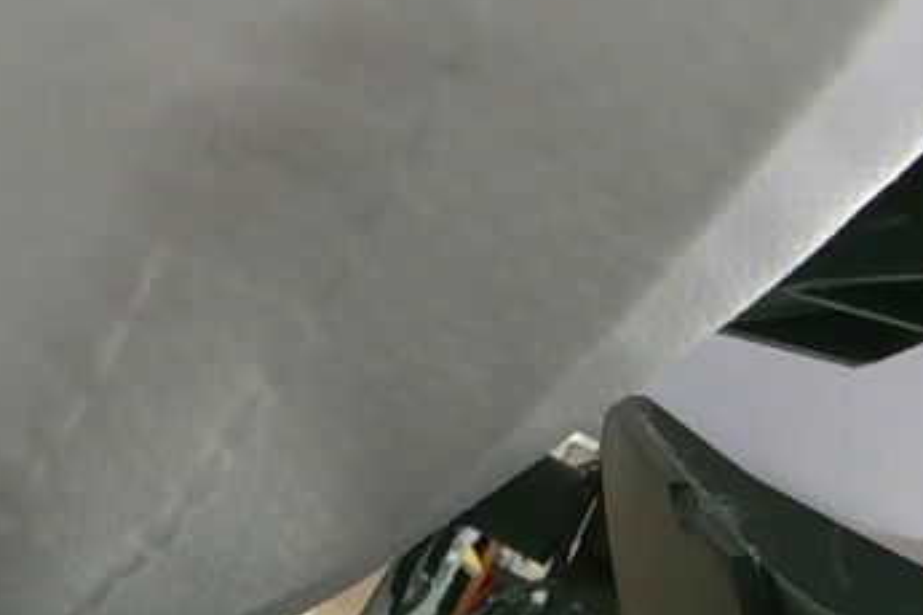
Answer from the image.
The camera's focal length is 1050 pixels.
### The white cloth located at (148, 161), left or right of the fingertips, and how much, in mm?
16 mm to the left to line up with the white cloth located at (148, 161).

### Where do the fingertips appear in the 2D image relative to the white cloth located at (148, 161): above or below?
In the 2D image, the fingertips are below the white cloth located at (148, 161).

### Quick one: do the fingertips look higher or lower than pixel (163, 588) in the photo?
The fingertips are higher in the photo.

